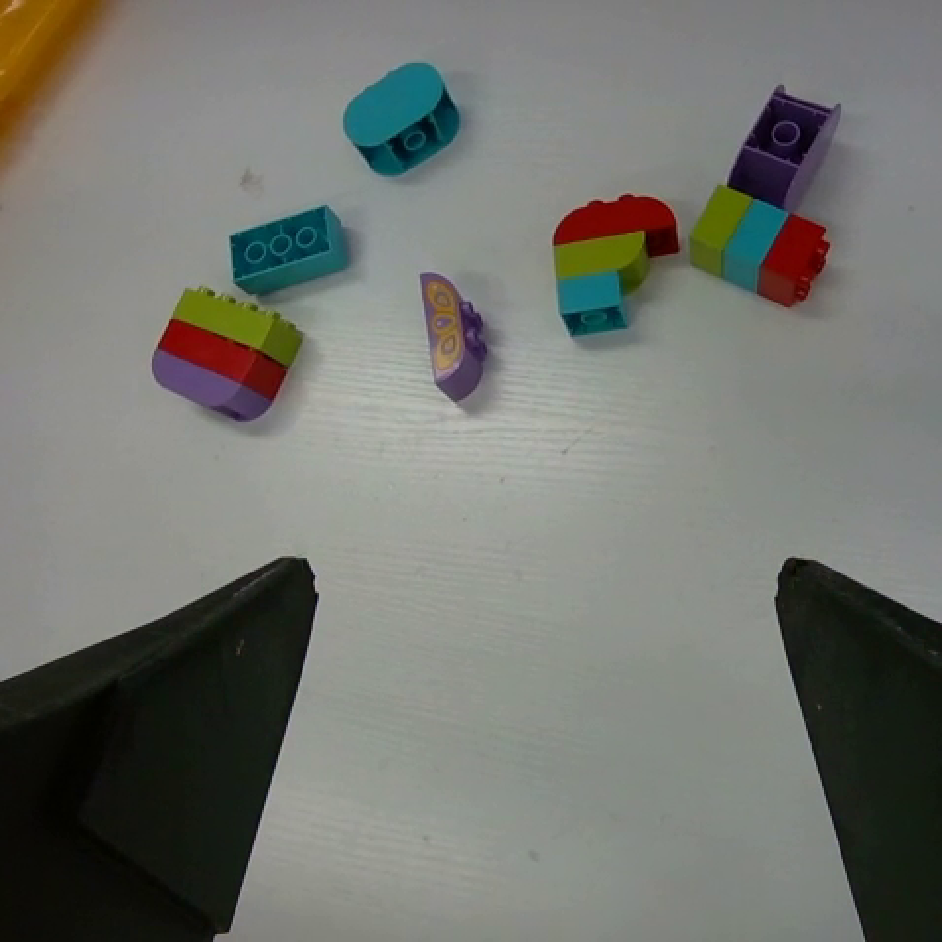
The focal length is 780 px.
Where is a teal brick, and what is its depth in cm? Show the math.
Pixel: (759, 227)
Edge pixels: (734, 283), (767, 205)
Apparent size = sqrt((767 - 734)^2 + (283 - 205)^2) = 85 px
Real size: about 4.0 cm
Depth = focal length * real size / apparent size = 780 * 4.0 / 85 = 36.7 cm
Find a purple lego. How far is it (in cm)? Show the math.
Pixel: (787, 144)
Edge pixels: (760, 197), (807, 102)
Apparent size = sqrt((807 - 760)^2 + (197 - 102)^2) = 106 px
Real size: about 4.9 cm
Depth = focal length * real size / apparent size = 780 * 4.9 / 106 = 36.1 cm
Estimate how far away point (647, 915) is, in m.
0.348
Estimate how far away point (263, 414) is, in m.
0.444
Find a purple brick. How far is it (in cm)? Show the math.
Pixel: (178, 375)
Edge pixels: (153, 365), (263, 412)
Apparent size = sqrt((263 - 153)^2 + (412 - 365)^2) = 120 px
Real size: about 6.5 cm
Depth = focal length * real size / apparent size = 780 * 6.5 / 120 = 42.2 cm
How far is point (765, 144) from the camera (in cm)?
39.1
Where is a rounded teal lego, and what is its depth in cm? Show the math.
Pixel: (401, 119)
Edge pixels: (358, 149), (446, 90)
Apparent size = sqrt((446 - 358)^2 + (149 - 90)^2) = 106 px
Real size: about 5.9 cm
Depth = focal length * real size / apparent size = 780 * 5.9 / 106 = 43.4 cm
